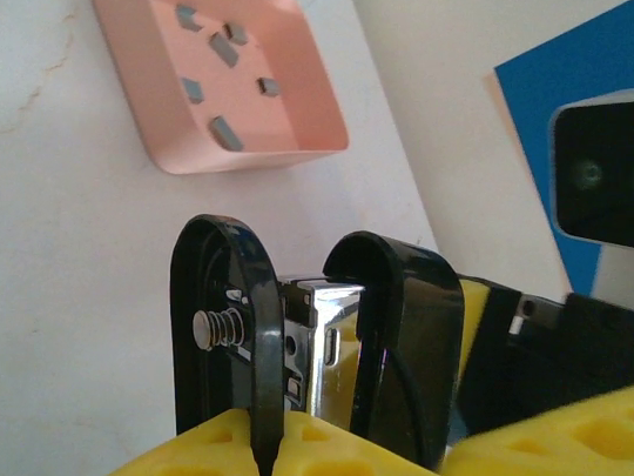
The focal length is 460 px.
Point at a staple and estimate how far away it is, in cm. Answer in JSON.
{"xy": [218, 44], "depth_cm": 32.6}
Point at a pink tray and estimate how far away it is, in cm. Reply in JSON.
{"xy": [295, 126], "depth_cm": 37.8}
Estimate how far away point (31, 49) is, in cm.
21.2
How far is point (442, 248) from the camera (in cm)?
65.5
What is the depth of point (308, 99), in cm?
36.9
